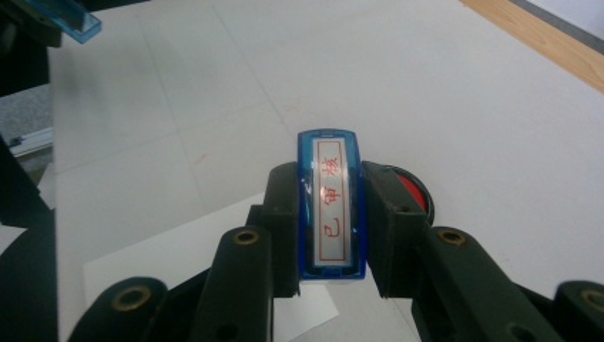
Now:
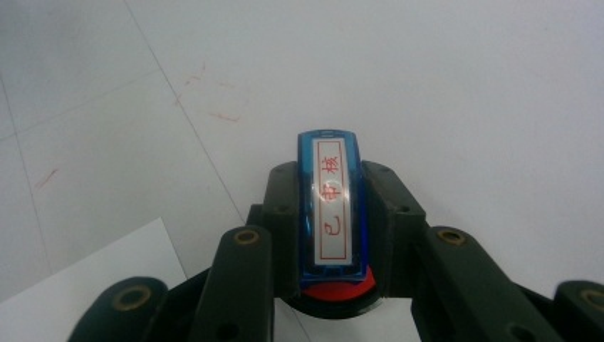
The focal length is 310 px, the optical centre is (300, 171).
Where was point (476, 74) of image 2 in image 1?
[479, 120]
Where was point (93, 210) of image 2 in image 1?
[231, 180]
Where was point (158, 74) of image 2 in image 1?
[269, 104]
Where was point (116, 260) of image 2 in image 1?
[247, 209]
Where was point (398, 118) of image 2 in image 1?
[427, 143]
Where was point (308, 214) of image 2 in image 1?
moved
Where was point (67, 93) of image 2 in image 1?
[209, 110]
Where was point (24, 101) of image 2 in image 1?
[182, 113]
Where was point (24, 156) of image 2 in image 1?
[185, 145]
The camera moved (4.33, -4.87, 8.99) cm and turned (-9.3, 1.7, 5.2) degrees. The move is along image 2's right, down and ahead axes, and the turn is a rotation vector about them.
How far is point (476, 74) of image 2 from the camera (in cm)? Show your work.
Match in image 1: (479, 120)
Lens distortion: small
With the camera's turn undone = (479, 120) rotated by (9.3, -1.7, -5.2) degrees = (467, 51)
Parallax in y = 51 - 74 = -23 px
Pixels from centre = 51 - 171 = -120 px
Depth = (focal length * move down - pixels from centre * move ahead) / parallax = (310 * (-4.87) - (-120) * 8.99) / (-23) = (-1509.7 - (-1078.8)) / (-23) = -430.9 / (-23) = 18.7 cm
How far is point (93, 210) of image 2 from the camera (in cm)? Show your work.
Match in image 1: (231, 180)
Lens distortion: small
With the camera's turn undone = (231, 180) rotated by (9.3, -1.7, -5.2) degrees = (220, 136)
Parallax in x = 220 - 93 = 127 px
Pixels from centre = 220 - 300 = -80 px
Depth = (focal length * move right - pixels from centre * move ahead) / parallax = (310 * 4.33 - (-80) * 8.99) / 127 = (1342.3 - (-719.2)) / 127 = 2061.5 / 127 = 16.2 cm
